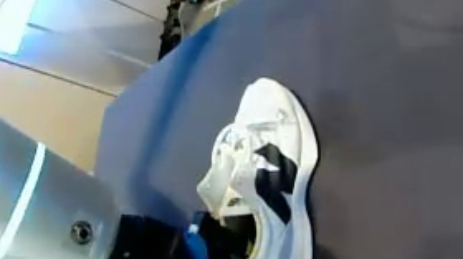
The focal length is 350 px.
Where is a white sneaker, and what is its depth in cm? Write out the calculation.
Pixel: (263, 157)
Edges: (201, 182), (306, 188)
Span in the image = sqrt((306 - 201)**2 + (188 - 182)**2) = 105 px
Physical span ~ 13.0 cm
Depth = focal length * physical span / span in the image = 350 * 13.0 / 105 = 43.3 cm
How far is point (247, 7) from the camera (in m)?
0.663
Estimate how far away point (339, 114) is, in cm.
43.1
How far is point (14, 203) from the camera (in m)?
0.188
